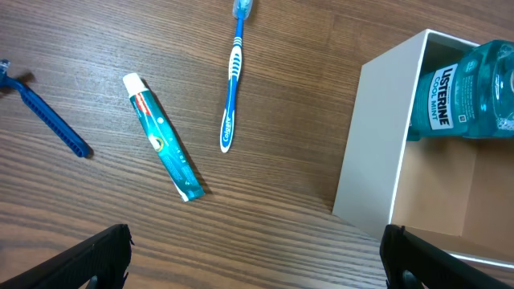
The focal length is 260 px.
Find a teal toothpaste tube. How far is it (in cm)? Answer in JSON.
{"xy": [157, 128], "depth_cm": 26.4}
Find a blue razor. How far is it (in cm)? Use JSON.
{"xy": [33, 100], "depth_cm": 25.8}
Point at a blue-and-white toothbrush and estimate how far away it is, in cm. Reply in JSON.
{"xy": [226, 143], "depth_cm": 28.5}
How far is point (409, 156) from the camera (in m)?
0.325
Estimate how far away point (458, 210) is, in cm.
33.4
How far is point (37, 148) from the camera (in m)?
0.264
